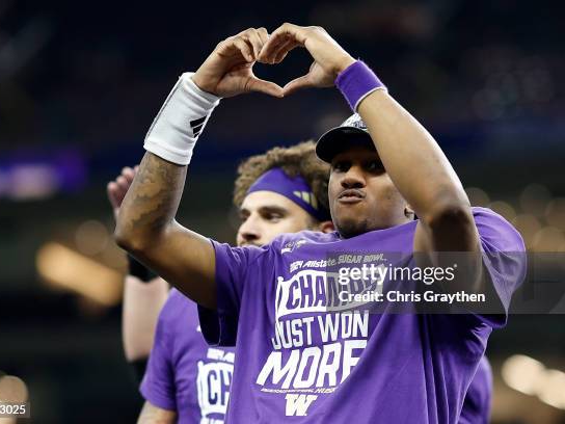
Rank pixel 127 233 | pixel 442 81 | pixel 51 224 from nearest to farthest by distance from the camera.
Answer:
pixel 127 233
pixel 442 81
pixel 51 224

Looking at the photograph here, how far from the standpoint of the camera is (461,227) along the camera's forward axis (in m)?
4.57

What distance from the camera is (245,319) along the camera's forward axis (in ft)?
18.1

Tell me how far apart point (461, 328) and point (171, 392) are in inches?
106

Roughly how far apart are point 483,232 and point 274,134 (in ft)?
78.7

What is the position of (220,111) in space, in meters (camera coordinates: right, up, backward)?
(-0.95, 1.54, -30.18)

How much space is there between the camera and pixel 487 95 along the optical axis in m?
29.7

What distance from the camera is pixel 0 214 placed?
3203 cm

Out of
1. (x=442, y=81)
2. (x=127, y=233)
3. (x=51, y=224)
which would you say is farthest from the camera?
(x=51, y=224)

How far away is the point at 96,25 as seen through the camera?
35.3 m

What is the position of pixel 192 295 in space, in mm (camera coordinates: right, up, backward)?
(-253, -236, -5549)

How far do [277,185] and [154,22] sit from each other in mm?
28594

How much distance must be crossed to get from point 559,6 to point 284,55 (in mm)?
28801

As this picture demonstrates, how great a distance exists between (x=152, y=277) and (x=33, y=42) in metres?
25.6

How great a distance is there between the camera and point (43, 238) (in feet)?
120

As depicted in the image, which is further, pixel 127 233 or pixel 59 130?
pixel 59 130

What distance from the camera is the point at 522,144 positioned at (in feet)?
92.5

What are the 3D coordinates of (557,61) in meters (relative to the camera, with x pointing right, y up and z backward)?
(4.22, 2.31, -30.28)

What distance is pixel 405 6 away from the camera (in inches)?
1276

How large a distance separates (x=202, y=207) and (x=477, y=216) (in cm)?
2765

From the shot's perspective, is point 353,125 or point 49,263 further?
point 49,263

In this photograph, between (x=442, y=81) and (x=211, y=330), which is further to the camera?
(x=442, y=81)

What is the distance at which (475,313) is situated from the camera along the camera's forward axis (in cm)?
483
